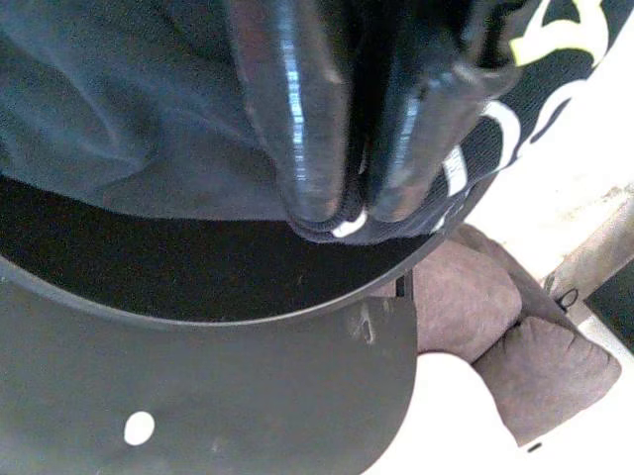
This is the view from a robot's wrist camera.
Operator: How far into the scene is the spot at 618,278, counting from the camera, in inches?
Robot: roughly 42.7in
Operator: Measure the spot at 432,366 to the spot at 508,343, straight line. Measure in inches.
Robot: roughly 7.7in
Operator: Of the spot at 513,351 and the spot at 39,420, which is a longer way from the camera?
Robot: the spot at 513,351
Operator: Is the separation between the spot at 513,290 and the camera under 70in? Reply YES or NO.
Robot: YES
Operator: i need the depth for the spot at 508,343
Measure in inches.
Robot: roughly 32.3in
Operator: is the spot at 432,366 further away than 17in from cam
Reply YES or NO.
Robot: YES
